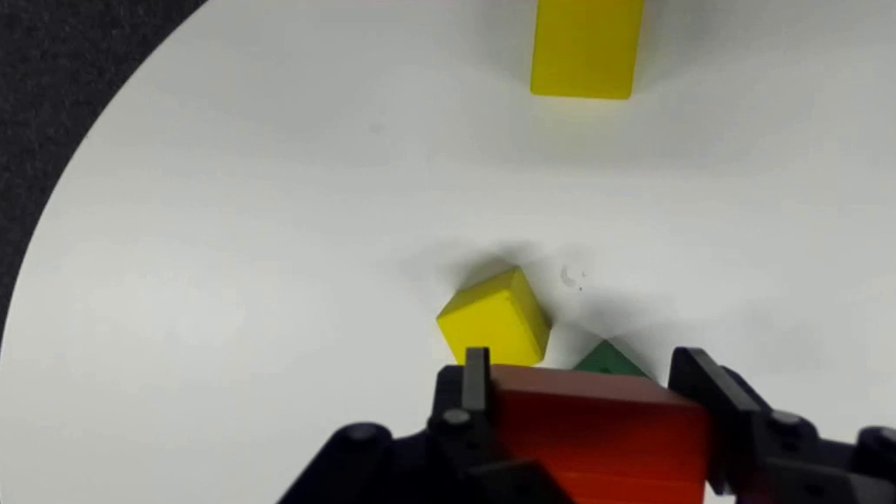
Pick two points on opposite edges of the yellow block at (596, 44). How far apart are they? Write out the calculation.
Real size: about 4.9 cm
Endpoints: (535, 41), (637, 47)
Size in pixels = sqrt((637 - 535)^2 + (47 - 41)^2) = 102 px
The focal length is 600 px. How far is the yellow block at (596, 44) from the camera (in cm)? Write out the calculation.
Depth = focal length * real size / size in pixels = 600 * 4.9 / 102 = 28.8 cm
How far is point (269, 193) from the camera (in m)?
0.41
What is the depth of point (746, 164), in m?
0.34
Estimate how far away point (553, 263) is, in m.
0.38
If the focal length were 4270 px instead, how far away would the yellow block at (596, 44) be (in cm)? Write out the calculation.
Depth = focal length * real size / size in pixels = 4270 * 4.9 / 102 = 205.1 cm
